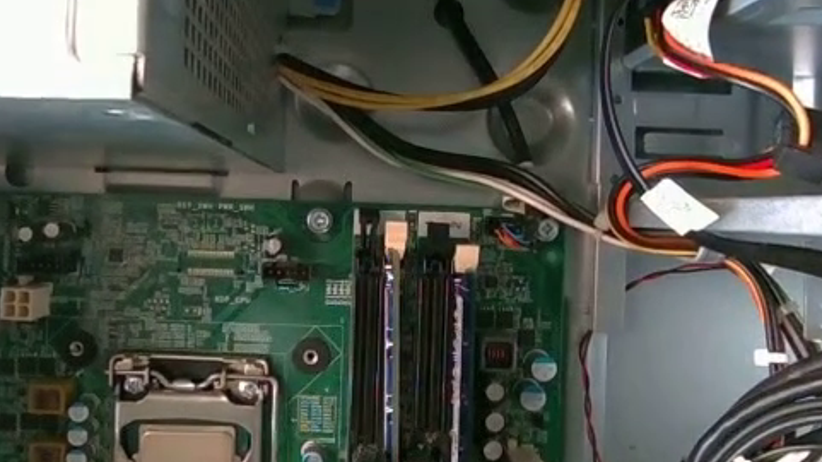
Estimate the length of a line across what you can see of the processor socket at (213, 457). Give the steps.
Physical size ≈ 4.9 cm
Opposite edges: (115, 457), (274, 457)
Size in pixels = 274 - 115 = 159 px
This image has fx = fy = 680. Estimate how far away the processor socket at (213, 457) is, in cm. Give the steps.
Depth = focal length * physical size / size in pixels = 680 * 4.9 / 159 = 21.0 cm
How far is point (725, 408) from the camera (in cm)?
23.2
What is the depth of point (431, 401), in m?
0.203
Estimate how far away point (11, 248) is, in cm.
21.5
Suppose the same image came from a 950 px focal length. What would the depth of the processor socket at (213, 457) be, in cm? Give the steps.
Depth = focal length * physical size / size in pixels = 950 * 4.9 / 159 = 29.3 cm
